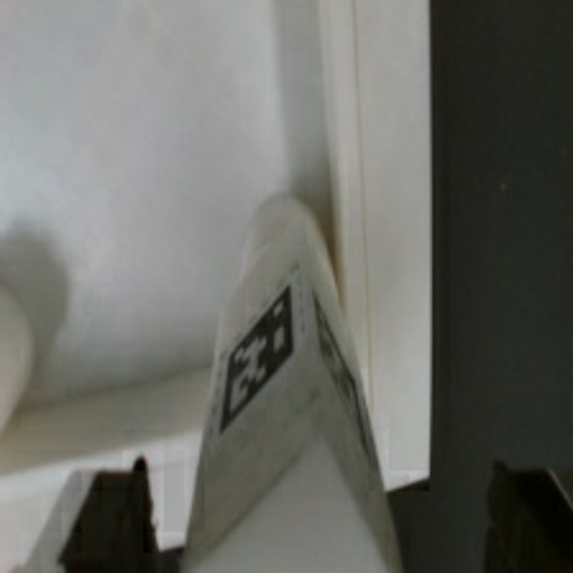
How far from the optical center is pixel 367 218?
12.5 cm

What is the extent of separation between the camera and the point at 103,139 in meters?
0.141

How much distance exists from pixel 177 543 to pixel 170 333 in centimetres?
4.5

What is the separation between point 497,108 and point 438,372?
6.3 centimetres

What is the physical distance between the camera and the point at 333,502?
68 millimetres

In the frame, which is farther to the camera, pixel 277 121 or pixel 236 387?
pixel 277 121

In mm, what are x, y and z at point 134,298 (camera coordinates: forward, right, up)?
(155, -60, -3)

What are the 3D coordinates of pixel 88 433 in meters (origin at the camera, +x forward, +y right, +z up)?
(0.149, -0.074, -0.031)

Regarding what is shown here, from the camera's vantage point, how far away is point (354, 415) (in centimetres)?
9.4

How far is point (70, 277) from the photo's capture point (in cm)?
15.2

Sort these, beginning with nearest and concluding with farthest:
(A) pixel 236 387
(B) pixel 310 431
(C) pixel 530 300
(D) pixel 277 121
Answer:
1. (B) pixel 310 431
2. (A) pixel 236 387
3. (D) pixel 277 121
4. (C) pixel 530 300

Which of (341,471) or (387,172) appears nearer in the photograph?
(341,471)

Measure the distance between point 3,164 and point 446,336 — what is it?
0.171 meters

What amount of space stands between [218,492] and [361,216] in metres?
0.069

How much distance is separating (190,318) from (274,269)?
0.056 meters

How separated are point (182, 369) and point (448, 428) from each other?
0.115 metres

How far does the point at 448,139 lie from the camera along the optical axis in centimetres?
15.0

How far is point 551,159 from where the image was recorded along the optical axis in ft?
0.505

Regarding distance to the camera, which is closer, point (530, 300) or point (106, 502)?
point (106, 502)

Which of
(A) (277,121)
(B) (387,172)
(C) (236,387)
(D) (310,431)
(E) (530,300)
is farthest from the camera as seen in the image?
(E) (530,300)

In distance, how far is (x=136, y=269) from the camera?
152 millimetres

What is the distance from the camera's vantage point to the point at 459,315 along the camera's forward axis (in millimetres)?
167

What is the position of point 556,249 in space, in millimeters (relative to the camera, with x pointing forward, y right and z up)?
(163, 106, 7)
